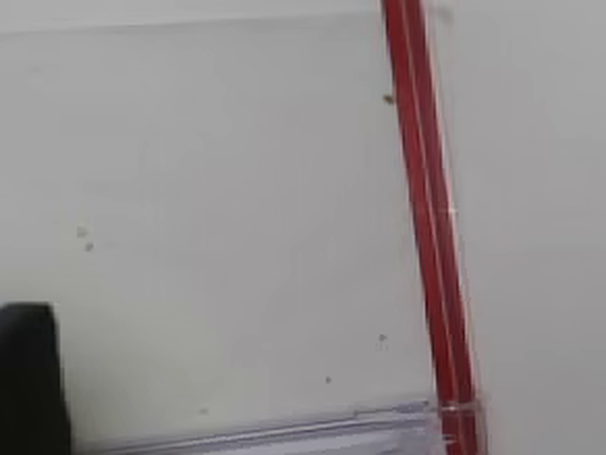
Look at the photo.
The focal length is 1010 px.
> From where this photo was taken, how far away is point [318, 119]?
about 270 mm
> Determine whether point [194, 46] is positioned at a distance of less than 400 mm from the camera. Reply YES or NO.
YES
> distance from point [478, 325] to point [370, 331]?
about 30 mm
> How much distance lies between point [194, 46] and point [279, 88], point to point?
about 25 mm
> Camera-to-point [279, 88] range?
about 268 mm
